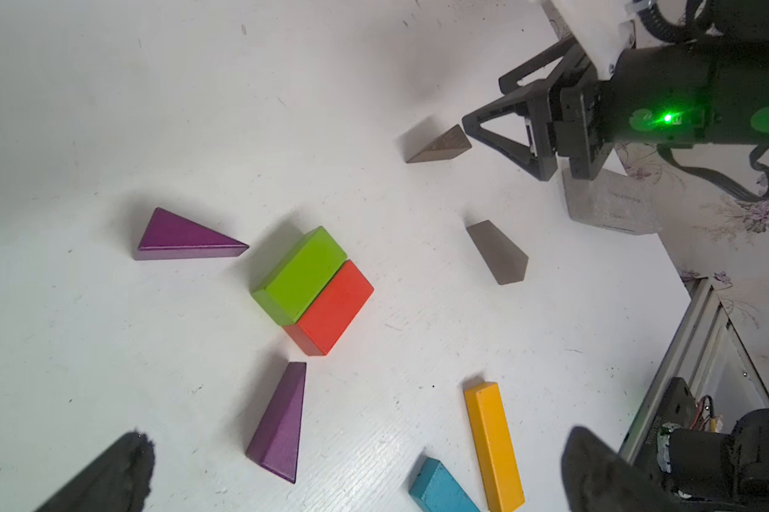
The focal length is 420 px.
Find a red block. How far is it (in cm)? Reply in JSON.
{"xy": [326, 319], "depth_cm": 27.9}
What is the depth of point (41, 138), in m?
0.247
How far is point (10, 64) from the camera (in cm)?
24.9
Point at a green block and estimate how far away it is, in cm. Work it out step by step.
Position in the image: (305, 270)
Edge pixels: (268, 314), (335, 241)
Apparent size = sqrt((335 - 268)^2 + (314 - 241)^2) = 99 px
Physical size: about 6.4 cm
Distance = focal length * physical size / apparent size = 420 * 6.4 / 99 = 27.2 cm
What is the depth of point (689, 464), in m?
0.440
